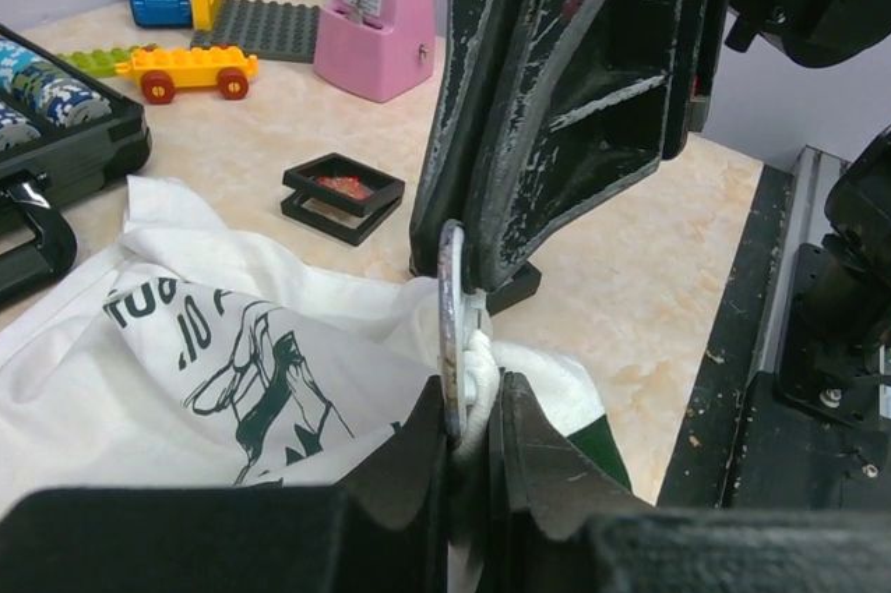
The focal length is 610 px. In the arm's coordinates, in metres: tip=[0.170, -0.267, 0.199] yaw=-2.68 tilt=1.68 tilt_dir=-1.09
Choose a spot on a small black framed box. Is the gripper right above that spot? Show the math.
Small black framed box: at (344, 197)
Where the gripper would land: (480, 388)
Offset right in the picture ≈ -0.081 m
Offset up in the picture ≈ 0.277 m
Picture right, in the arm's axes = (cos(yaw), sin(yaw)) = (cos(-2.68), sin(-2.68)) = (-0.895, -0.445)
Picture up, in the arm's axes = (-sin(yaw), cos(yaw)) = (0.445, -0.895)
Move = offset right * picture right + offset up * picture up = -0.081 * (-0.895, -0.445) + 0.277 * (0.445, -0.895) = (0.196, -0.212) m
Goal = tip + move = (0.170, -0.267) + (0.196, -0.212) = (0.366, -0.479) m
Distance to move = sqrt(0.196^2 + (-0.212)^2) = 0.289 m
Lined up (within 0.02 m)? 0.289 >= 0.02, so no
